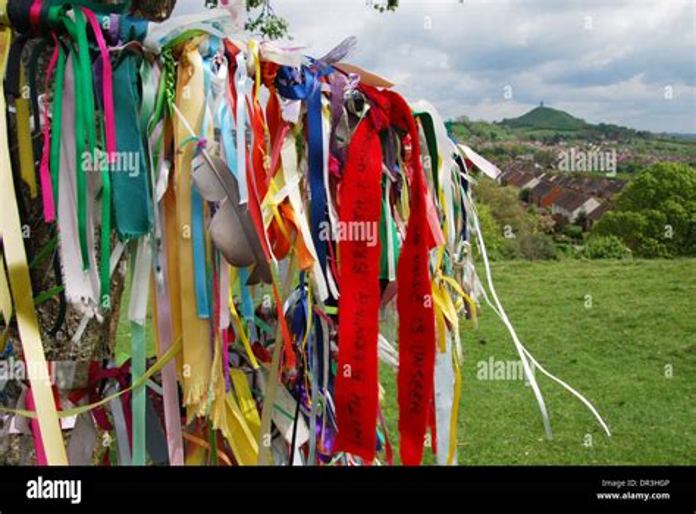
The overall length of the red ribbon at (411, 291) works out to 0.52 m.
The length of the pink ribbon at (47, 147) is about 0.29 m.
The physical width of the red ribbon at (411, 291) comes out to 0.04 m.
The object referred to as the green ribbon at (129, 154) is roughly 0.24 m long.
